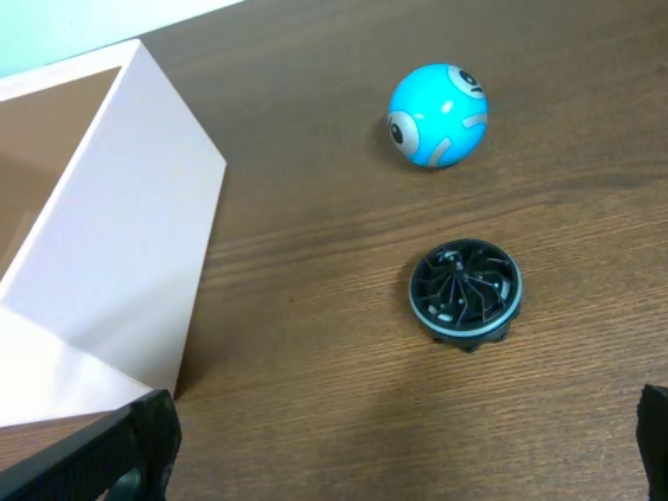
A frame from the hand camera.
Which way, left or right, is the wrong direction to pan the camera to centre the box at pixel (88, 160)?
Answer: right
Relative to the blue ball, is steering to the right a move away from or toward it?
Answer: toward
